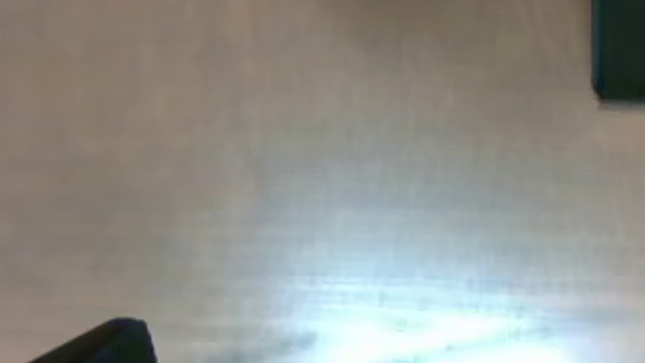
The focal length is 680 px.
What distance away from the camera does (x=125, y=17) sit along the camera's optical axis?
28.1 cm

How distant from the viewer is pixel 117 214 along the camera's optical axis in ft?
0.96

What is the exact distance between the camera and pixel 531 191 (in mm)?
264

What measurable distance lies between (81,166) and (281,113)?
8.2 centimetres

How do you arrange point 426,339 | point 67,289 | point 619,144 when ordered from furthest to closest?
point 67,289
point 426,339
point 619,144

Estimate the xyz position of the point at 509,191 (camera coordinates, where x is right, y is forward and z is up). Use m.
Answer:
(0.075, 0.266, -0.005)

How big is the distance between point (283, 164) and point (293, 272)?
44 millimetres

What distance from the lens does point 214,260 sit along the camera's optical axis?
11.36 inches

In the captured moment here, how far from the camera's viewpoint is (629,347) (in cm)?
26.6

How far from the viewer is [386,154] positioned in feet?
0.89

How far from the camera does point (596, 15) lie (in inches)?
9.83

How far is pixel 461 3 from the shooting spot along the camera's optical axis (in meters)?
0.26

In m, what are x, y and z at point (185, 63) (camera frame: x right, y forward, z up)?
(-0.053, 0.280, 0.047)

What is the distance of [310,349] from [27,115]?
146 millimetres

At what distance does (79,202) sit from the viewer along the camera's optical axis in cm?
29.4

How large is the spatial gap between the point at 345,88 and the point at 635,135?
0.12 meters

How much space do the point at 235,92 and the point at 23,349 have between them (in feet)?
0.44

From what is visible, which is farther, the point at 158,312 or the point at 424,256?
the point at 158,312

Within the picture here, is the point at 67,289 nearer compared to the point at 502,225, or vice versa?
the point at 502,225

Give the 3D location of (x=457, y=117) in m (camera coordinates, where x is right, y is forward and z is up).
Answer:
(0.054, 0.265, 0.026)

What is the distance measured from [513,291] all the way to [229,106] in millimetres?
137

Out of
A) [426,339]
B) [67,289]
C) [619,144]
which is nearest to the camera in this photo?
[619,144]

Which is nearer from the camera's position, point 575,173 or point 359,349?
point 575,173
